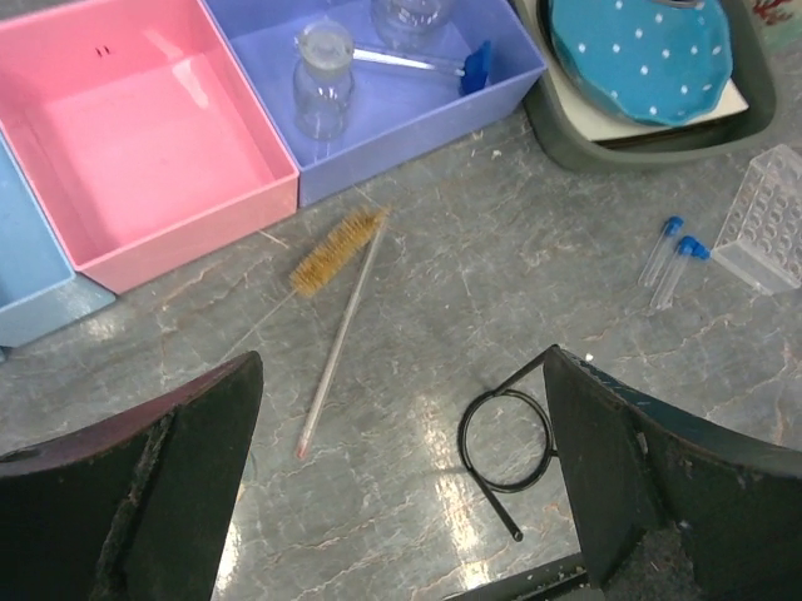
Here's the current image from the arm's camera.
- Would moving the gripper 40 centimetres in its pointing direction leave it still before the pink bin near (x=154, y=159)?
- No.
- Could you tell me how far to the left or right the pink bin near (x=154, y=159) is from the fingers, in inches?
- Left 7.7 inches.
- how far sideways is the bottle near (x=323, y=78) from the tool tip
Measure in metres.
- Left 0.057 metres.
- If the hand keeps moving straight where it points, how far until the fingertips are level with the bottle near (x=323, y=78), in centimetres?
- Approx. 26.0 centimetres.
